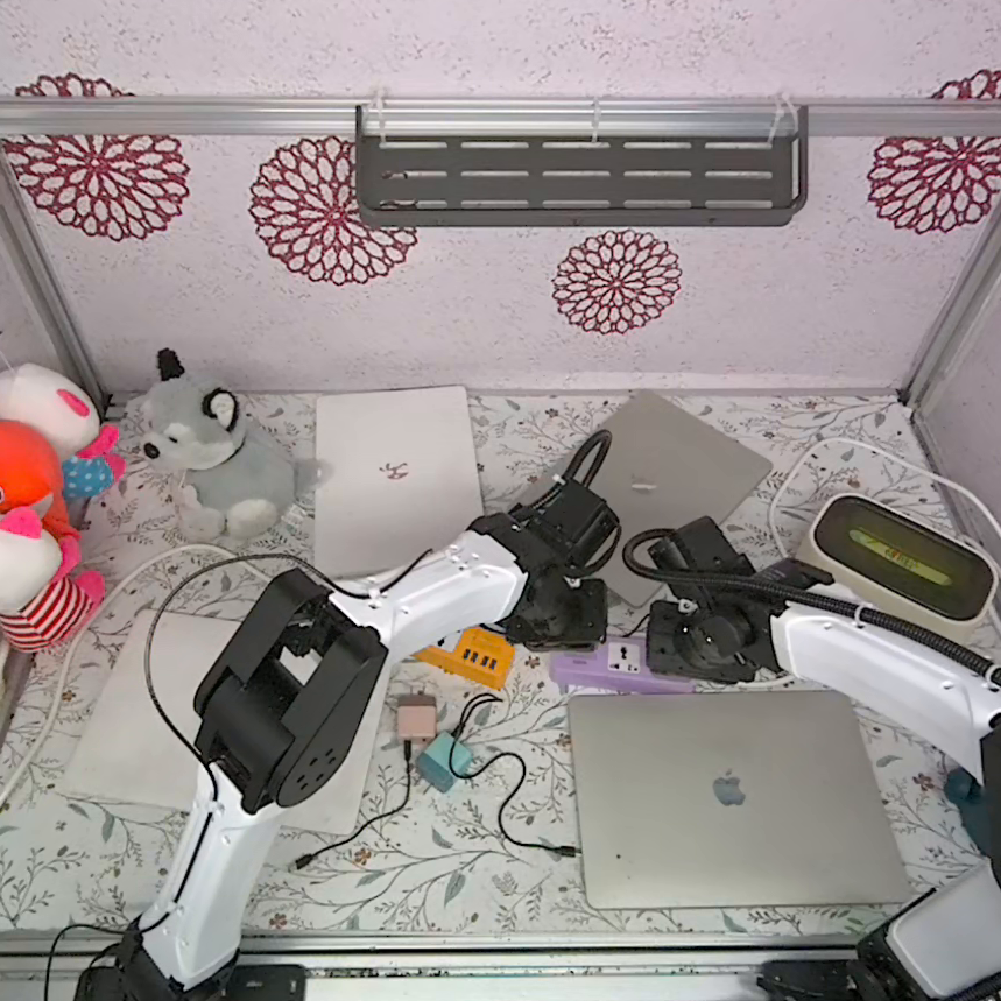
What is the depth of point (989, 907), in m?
0.545
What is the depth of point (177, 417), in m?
0.943
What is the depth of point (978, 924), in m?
0.563
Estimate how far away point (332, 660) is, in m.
0.534
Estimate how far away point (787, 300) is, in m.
1.169
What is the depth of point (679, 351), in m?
1.230
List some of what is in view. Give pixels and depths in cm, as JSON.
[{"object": "teal charger plug", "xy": [446, 761], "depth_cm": 86.7}, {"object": "black cable of pink charger", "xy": [408, 751], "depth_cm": 90.2}, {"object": "silver apple laptop", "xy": [686, 799], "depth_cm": 86.5}, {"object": "grey husky plush toy", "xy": [240, 481], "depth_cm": 101.2}, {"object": "white pink plush", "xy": [43, 400], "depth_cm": 95.6}]
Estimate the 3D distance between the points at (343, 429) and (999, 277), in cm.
86.9
